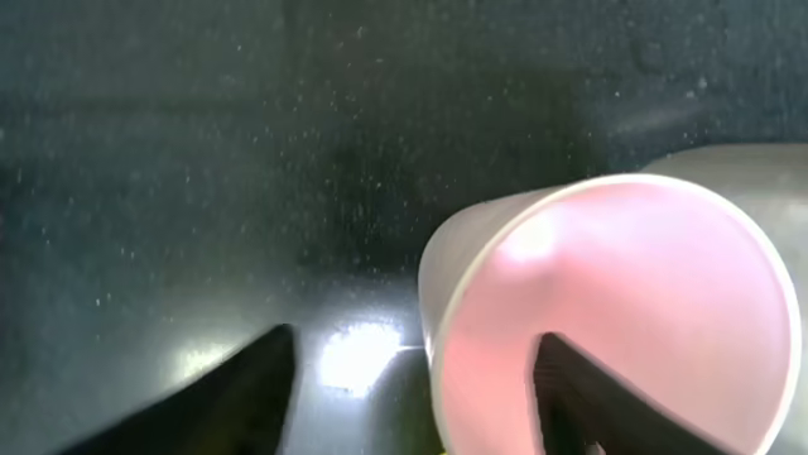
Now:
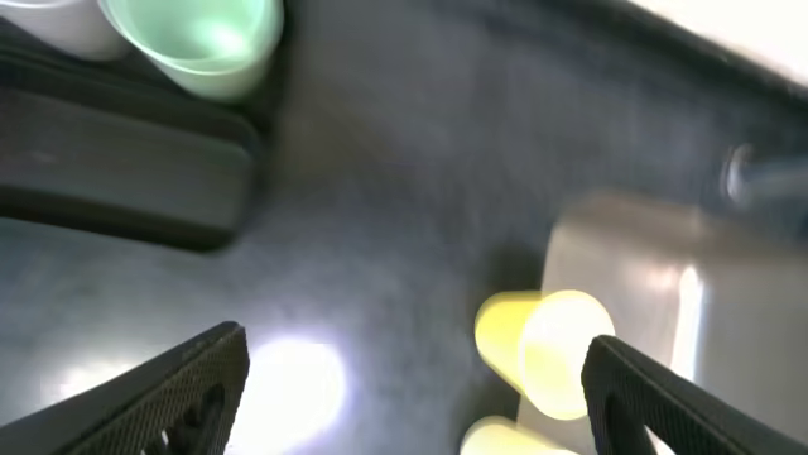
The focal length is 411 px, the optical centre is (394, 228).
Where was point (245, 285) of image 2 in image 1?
out of view
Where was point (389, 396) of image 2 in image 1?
out of view
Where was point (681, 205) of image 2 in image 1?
out of view
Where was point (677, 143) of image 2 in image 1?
out of view
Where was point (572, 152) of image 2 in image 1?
[597, 75]
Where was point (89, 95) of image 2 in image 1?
out of view
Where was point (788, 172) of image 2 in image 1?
out of view
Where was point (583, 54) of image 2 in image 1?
out of view
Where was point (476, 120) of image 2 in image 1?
[332, 69]
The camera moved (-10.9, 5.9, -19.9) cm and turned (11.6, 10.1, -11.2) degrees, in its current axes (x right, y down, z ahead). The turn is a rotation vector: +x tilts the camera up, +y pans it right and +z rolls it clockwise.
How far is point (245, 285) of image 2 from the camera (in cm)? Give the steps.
Match in image 1: out of view, so can't triangulate
Depth by eye ≈ 28.0 cm
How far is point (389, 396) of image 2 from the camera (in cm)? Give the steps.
Match in image 1: out of view, so can't triangulate
Depth by eye ≈ 31.1 cm
